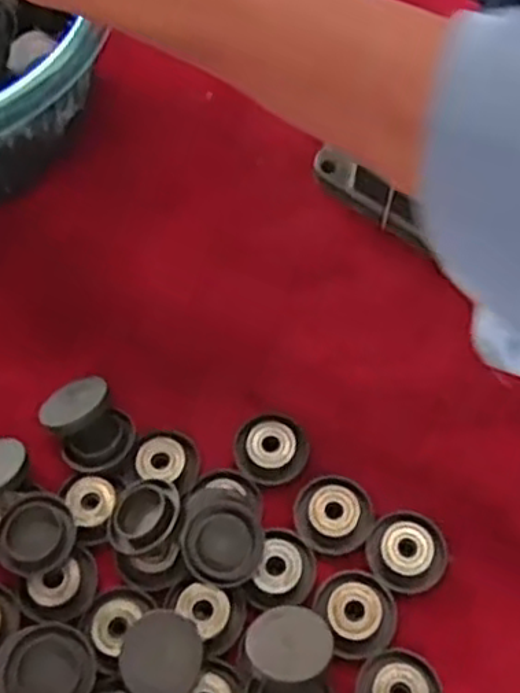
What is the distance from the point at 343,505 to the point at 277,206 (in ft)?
0.573

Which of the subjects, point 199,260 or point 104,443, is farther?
point 199,260

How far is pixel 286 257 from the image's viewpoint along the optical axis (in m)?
0.450

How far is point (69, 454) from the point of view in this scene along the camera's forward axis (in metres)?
0.381

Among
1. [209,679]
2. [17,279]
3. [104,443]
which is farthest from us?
[17,279]

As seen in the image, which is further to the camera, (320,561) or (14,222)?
(14,222)

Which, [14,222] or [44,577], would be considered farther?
[14,222]

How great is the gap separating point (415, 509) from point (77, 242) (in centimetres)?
21.4

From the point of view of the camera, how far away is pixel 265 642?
32.8cm

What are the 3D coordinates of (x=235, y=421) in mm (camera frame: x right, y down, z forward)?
(-11, 35, 399)

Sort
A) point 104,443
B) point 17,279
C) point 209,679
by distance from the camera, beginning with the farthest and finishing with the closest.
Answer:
point 17,279 > point 104,443 > point 209,679

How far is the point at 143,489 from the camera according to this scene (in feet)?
1.197

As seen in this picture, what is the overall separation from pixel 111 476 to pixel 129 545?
36 millimetres

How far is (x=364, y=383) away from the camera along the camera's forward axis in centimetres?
40.4

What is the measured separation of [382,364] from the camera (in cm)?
40.8

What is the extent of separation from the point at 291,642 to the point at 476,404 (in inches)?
5.42

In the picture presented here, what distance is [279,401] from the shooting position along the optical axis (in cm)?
40.5

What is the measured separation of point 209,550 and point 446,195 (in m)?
0.179

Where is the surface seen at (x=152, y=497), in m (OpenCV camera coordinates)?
(-0.045, 0.063, 0.364)

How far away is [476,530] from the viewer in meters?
0.371

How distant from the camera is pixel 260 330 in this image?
1.409 feet

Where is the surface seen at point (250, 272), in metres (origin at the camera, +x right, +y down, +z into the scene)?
(-0.005, -0.039, 0.446)

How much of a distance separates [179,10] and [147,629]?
0.754ft
